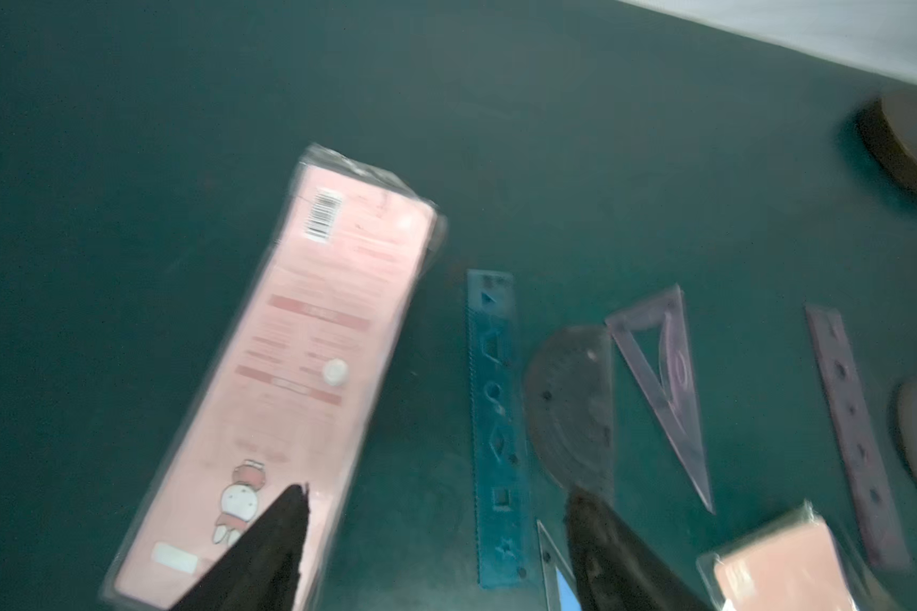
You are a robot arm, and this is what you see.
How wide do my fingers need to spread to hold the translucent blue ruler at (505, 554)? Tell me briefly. About 2.9 cm across.
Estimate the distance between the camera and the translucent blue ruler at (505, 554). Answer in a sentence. It's 17.8 cm away.
